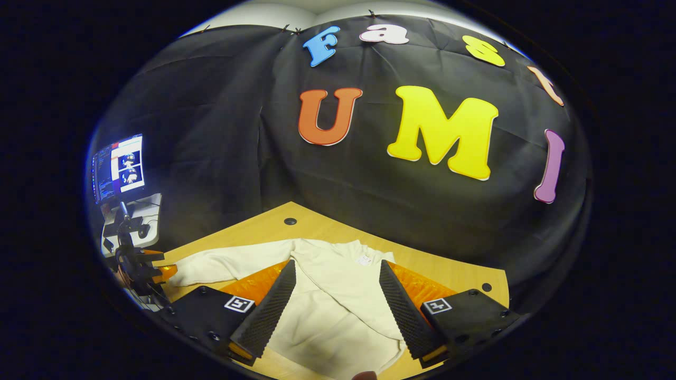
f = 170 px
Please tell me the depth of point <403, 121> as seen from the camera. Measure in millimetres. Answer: ~505 mm
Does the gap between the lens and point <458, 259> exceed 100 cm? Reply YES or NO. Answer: NO
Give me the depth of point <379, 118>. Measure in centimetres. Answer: ~54.5 cm
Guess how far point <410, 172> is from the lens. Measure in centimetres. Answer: ~54.3 cm
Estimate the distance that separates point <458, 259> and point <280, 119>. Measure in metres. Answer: ~1.122 m
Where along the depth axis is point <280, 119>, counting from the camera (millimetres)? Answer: ~775 mm
